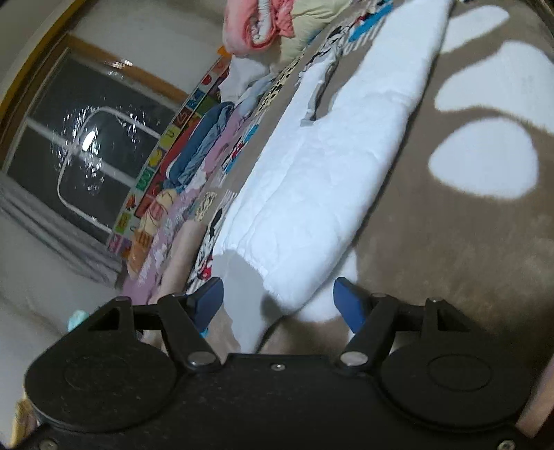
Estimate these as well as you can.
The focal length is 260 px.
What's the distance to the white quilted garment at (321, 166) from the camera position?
20.2 cm
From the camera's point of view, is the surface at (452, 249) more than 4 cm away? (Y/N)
Y
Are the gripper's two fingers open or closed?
Open
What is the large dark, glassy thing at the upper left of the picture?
A window
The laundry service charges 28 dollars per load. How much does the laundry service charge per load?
The laundry service charges 28 dollars per load.
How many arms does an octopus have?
An octopus has eight arms.
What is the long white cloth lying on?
A brown blanket with white spots
